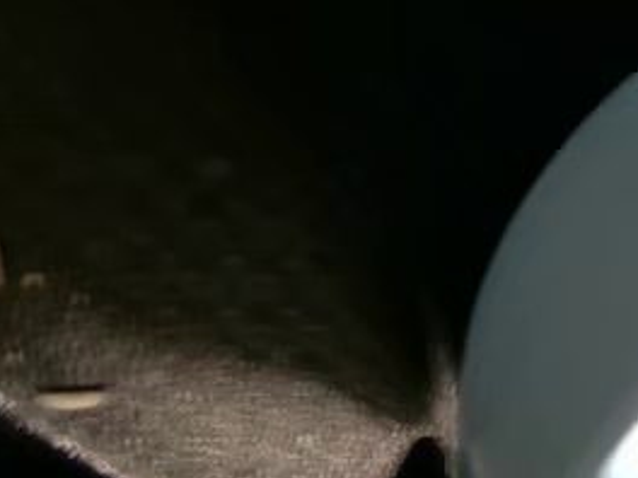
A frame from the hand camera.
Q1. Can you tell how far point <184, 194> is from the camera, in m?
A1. 0.084 m

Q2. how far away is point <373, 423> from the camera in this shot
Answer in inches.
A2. 4.0 in

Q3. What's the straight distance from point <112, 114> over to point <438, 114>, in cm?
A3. 3.2 cm

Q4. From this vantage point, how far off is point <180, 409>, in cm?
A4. 9.7 cm

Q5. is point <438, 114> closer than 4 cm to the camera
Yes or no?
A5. no

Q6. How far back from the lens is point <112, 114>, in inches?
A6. 3.2 in

